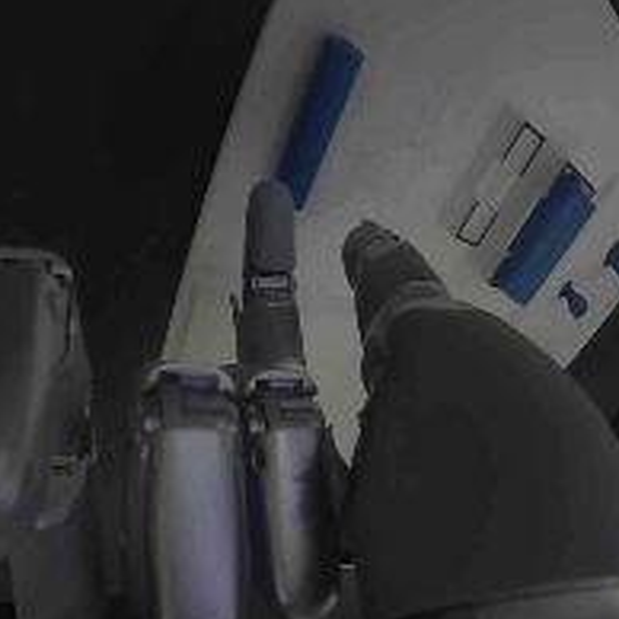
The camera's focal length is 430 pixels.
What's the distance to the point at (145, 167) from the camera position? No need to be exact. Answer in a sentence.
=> Seen from the camera, the point at (145, 167) lies at a depth of 141 millimetres.
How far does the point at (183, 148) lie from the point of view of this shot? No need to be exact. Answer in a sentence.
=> The camera sees the point at (183, 148) at a depth of 142 millimetres.
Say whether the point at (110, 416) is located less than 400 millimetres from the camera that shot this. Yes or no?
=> Yes
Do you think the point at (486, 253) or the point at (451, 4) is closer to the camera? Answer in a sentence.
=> Measured from the camera, the closer of the point at (486, 253) and the point at (451, 4) is the point at (451, 4).
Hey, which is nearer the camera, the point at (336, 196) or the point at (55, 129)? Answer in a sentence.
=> In the depth comparison of the point at (336, 196) and the point at (55, 129), the closer one is the point at (55, 129).
